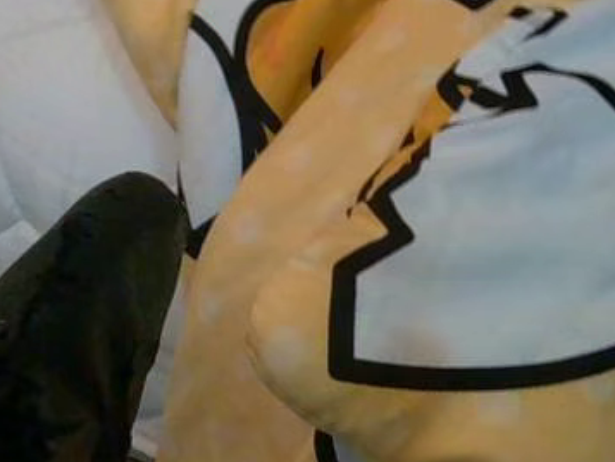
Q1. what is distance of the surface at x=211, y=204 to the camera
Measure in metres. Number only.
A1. 0.248

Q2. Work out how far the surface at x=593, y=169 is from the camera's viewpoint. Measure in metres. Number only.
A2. 0.183

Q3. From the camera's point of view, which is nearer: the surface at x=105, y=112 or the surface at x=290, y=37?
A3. surface at x=290, y=37

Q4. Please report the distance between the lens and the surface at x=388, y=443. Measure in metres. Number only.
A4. 0.162

